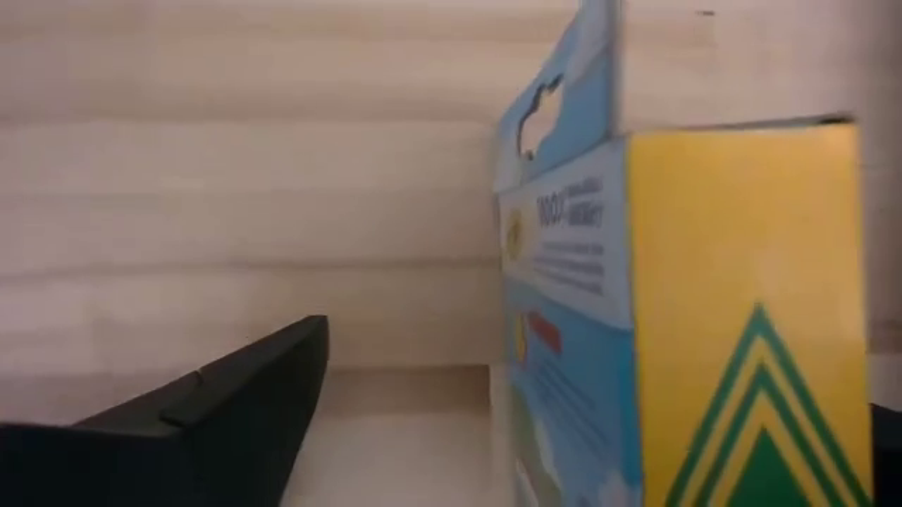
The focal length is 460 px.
The Crayola box located at x=681, y=231 is located 6.7 cm from the end effector's fingertips.
